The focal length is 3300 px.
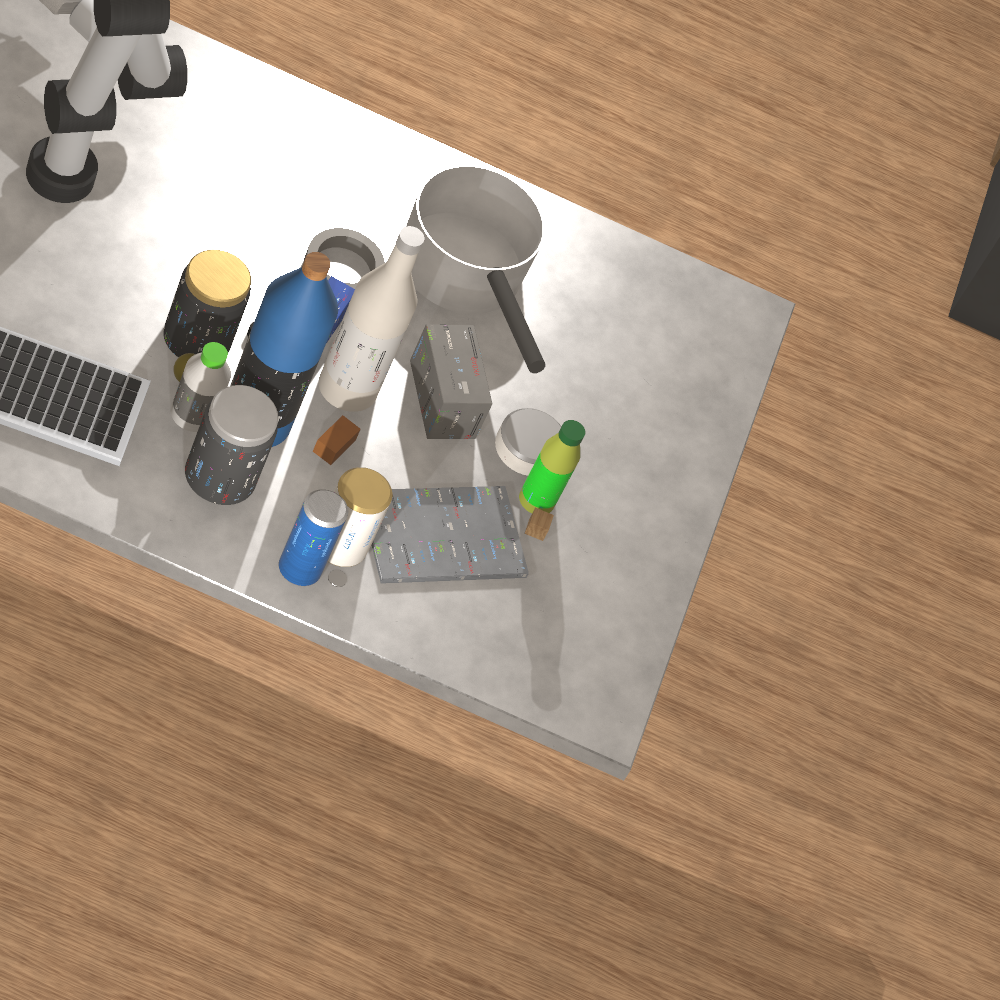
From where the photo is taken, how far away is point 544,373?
4.191 m

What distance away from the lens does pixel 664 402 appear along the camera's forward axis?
4221 mm

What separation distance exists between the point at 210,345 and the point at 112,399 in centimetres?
14.5

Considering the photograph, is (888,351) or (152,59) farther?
(888,351)

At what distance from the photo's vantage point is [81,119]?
4007mm

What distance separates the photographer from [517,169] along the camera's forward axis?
17.270 ft

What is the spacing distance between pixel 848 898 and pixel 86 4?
163.9 cm

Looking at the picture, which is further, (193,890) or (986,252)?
(986,252)

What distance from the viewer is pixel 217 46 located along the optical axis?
14.262 ft

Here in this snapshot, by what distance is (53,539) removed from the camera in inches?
181.51

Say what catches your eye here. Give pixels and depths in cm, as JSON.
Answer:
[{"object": "pot", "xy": [478, 246], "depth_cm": 427.5}, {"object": "can", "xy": [313, 537], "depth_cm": 381.2}]

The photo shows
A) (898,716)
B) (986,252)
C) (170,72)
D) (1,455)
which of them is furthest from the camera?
(986,252)

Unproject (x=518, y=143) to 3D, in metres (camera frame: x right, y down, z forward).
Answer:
(0.030, -0.573, 5.297)

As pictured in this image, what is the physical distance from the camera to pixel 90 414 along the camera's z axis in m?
3.930

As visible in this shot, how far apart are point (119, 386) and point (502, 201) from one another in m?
0.601

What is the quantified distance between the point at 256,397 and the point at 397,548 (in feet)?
0.848

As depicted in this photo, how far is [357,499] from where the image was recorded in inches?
151.15

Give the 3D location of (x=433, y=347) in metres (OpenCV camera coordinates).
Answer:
(-0.082, -0.188, 4.061)
